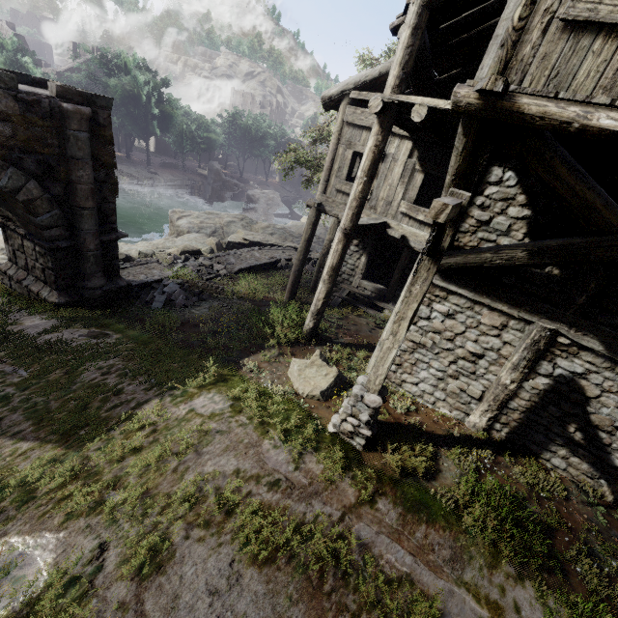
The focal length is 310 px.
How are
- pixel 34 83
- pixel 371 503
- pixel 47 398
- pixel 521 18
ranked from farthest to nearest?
pixel 34 83 → pixel 47 398 → pixel 371 503 → pixel 521 18

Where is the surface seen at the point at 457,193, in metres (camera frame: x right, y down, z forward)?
(1.94, -1.51, 4.05)

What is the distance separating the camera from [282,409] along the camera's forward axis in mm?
6406

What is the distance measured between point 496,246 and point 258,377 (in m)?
5.71

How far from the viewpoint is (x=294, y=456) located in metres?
5.21

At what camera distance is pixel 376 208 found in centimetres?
979

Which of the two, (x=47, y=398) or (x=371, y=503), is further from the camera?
(x=47, y=398)

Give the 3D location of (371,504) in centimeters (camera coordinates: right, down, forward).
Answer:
(97, 303, 479)

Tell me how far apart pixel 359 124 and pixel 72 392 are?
996 centimetres

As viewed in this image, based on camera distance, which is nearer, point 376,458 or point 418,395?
point 376,458

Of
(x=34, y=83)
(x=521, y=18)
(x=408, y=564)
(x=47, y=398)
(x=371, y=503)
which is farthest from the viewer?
(x=34, y=83)

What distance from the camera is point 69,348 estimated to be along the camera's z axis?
7.16 metres

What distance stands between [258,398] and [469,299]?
4.92 meters

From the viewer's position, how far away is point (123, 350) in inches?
291

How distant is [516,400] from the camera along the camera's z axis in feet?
21.1

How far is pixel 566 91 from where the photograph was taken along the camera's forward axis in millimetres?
3463

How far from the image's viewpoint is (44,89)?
28.5ft

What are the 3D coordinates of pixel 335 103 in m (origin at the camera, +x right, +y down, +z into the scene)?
(0.83, -6.40, 9.63)

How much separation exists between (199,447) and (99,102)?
29.6ft

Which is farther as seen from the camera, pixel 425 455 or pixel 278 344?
pixel 278 344

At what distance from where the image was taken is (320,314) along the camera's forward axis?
29.3ft

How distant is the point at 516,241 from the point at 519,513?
4.69 metres

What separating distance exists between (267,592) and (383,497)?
2178mm
